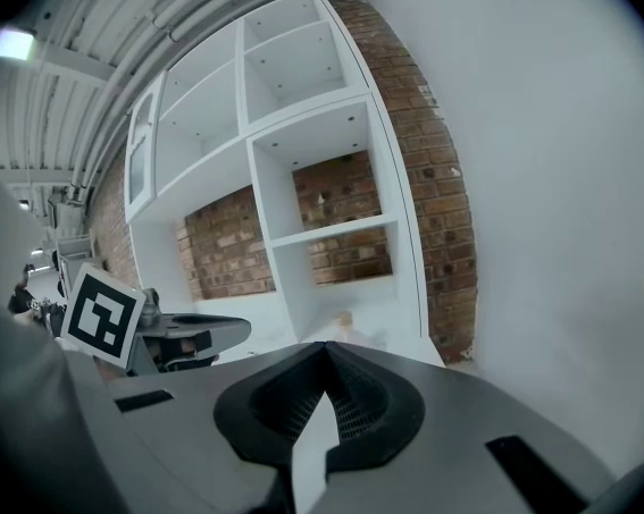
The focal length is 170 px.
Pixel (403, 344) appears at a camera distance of 299mm.
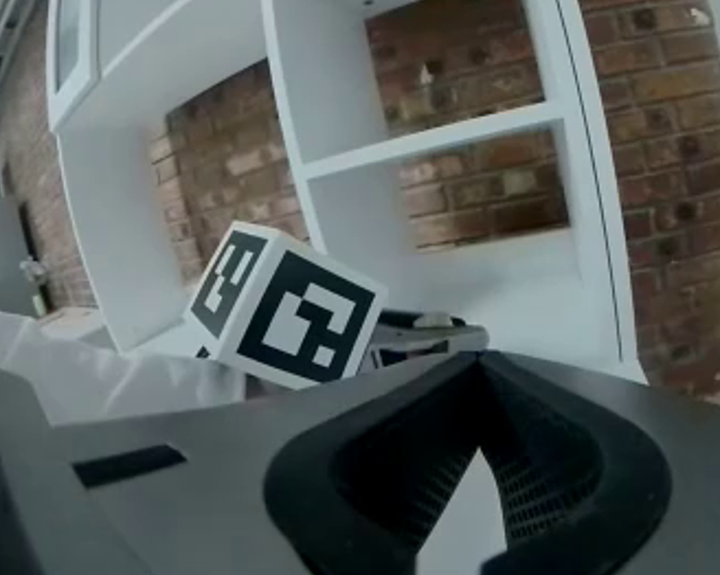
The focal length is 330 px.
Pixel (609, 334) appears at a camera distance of 256mm.
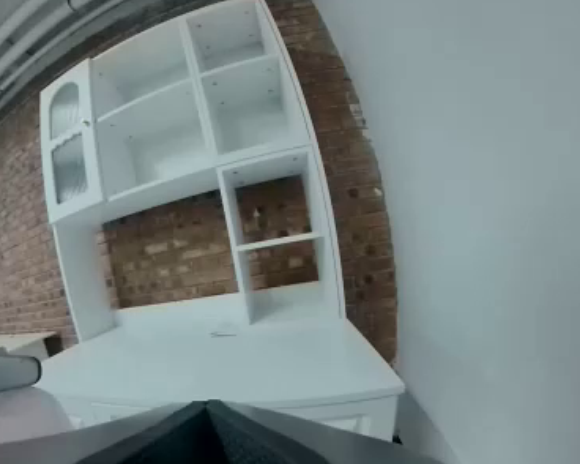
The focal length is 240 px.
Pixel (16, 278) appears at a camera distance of 879mm.
